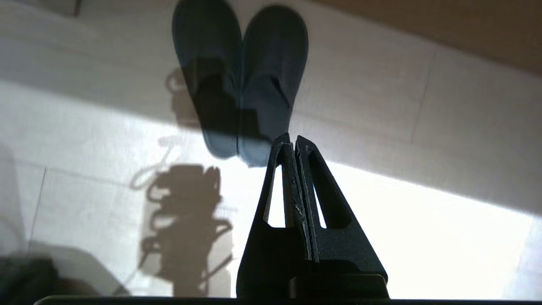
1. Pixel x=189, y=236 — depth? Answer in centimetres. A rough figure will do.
49 cm
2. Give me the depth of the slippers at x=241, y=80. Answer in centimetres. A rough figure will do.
45 cm
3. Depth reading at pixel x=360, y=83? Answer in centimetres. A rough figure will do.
50 cm
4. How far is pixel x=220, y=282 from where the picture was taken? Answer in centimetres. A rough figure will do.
50 cm
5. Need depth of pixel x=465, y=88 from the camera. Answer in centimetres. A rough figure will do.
52 cm
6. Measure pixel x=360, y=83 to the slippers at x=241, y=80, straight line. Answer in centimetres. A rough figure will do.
22 cm
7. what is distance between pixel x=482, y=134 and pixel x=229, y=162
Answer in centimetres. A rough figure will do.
49 cm
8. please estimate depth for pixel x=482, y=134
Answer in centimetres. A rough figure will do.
53 cm
